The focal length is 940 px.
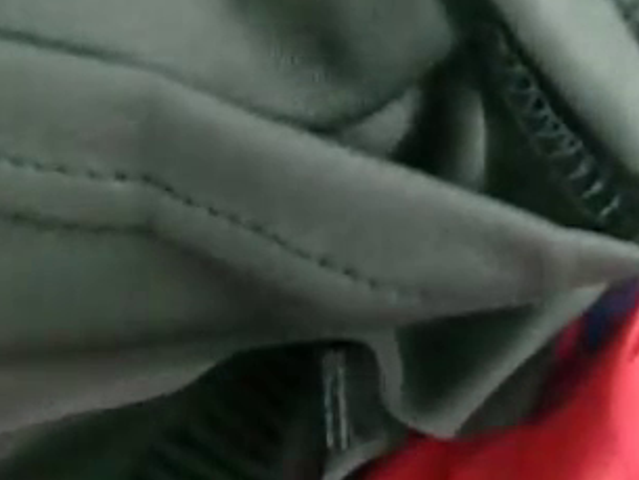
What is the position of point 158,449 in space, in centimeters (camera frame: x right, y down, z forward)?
(-1.6, 2.2, 10.2)

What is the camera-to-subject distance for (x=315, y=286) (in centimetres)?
10.1

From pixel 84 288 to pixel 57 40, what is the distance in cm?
2.7

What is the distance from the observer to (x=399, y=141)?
10.3cm

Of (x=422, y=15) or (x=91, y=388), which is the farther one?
(x=91, y=388)

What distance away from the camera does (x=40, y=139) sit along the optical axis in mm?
97

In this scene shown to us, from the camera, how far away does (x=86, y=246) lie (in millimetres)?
104

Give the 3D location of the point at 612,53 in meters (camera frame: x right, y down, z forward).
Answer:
(0.029, -0.019, 0.092)

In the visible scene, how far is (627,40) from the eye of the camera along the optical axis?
0.093 m

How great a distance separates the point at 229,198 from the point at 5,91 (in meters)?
0.024

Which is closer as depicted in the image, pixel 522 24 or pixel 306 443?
pixel 522 24

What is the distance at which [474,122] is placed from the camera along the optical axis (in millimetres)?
104

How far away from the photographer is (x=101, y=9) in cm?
9.4

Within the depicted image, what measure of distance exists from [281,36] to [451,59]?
0.017m

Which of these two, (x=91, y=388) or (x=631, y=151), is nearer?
(x=631, y=151)

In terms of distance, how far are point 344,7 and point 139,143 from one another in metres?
0.025

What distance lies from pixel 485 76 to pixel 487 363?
0.129ft

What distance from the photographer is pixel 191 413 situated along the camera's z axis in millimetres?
107

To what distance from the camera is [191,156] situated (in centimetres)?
9.7

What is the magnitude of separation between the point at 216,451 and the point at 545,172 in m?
0.046

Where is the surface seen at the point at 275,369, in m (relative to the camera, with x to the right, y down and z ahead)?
(-0.005, 0.016, 0.116)
